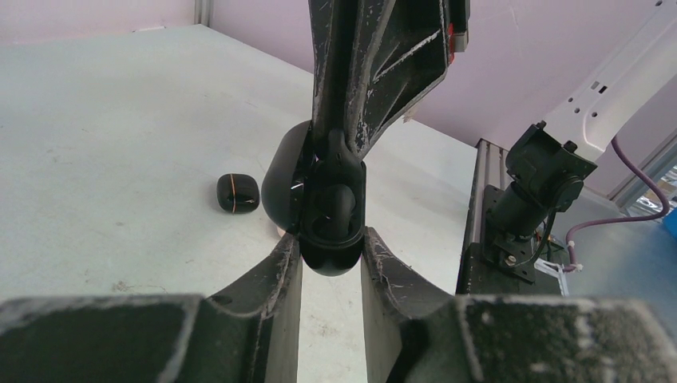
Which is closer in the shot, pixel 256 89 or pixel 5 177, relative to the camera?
pixel 5 177

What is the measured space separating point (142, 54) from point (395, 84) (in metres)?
0.614

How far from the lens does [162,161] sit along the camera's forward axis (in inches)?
15.80

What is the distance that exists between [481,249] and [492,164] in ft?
0.944

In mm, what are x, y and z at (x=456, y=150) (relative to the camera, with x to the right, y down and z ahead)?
(228, -83, 679)

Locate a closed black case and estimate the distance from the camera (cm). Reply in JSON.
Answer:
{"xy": [238, 193], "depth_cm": 36.3}

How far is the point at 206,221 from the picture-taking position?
35.1cm

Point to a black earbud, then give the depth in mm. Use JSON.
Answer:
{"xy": [335, 209], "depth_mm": 122}

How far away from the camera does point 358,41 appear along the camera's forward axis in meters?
0.139

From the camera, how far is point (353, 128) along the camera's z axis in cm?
13.9

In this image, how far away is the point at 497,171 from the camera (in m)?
0.651

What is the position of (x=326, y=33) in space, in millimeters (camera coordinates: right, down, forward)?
(-6, -68, 147)

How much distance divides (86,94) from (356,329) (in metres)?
0.468

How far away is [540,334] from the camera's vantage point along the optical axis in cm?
3.2

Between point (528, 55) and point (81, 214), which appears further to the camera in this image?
point (528, 55)

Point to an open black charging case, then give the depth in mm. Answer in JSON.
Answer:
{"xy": [281, 182], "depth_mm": 121}

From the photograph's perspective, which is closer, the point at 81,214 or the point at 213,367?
the point at 213,367

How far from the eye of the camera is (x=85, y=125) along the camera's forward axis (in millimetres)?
410

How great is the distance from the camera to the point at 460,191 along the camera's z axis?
1.829ft

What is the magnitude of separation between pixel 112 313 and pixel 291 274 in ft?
0.204
